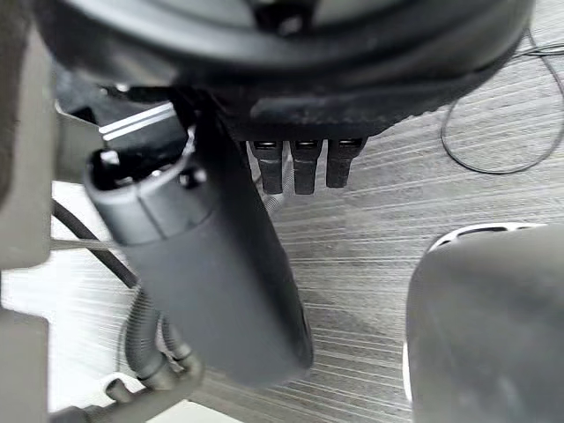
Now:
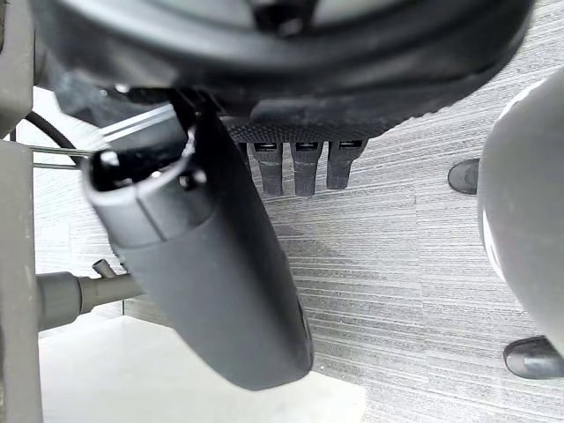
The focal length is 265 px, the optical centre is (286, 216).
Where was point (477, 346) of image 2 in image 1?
out of view
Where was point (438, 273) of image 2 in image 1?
hidden
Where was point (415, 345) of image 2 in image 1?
out of view
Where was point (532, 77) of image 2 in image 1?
out of view
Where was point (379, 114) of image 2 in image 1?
on the gripper
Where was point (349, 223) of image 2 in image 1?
[390, 297]
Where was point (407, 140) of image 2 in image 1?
[457, 212]
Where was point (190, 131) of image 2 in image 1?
on the gripper
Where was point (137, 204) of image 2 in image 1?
on the gripper
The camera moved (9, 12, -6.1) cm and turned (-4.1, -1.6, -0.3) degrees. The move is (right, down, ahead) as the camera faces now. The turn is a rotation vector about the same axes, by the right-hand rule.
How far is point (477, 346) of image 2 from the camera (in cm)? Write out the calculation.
In image 1: out of view, so can't triangulate
Estimated depth ≈ 50.8 cm
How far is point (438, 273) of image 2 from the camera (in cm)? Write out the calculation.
In image 1: hidden, so can't triangulate
Estimated depth ≈ 54.4 cm
